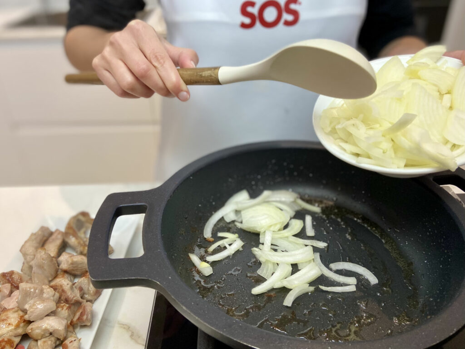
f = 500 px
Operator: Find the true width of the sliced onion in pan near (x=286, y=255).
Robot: 1.1 cm.
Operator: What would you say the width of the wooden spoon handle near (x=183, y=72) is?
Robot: 1.6 cm.
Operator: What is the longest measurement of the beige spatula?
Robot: 28.9 cm.
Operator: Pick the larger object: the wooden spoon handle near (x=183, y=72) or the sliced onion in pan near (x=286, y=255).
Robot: The wooden spoon handle.
